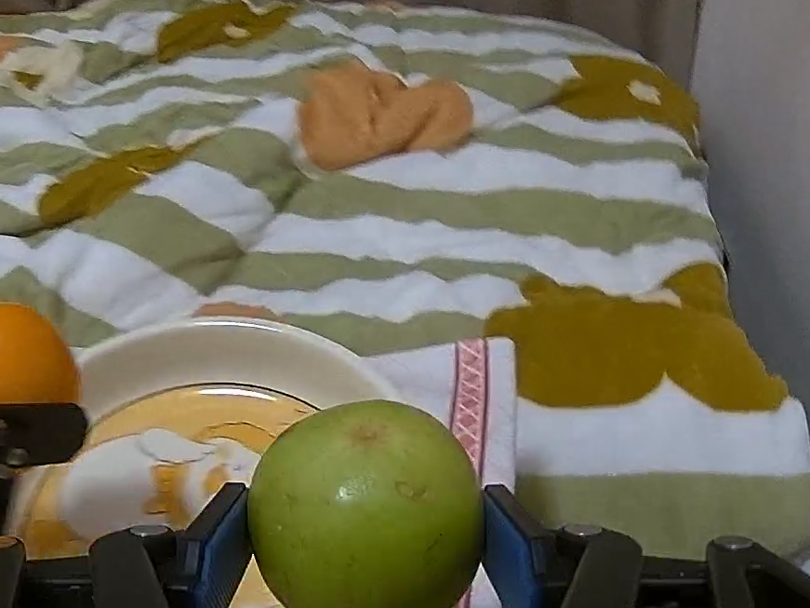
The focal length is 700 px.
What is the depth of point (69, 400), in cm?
20.1
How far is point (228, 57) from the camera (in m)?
1.00
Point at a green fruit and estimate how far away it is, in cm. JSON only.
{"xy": [363, 502], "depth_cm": 11.8}
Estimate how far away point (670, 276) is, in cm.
58.6
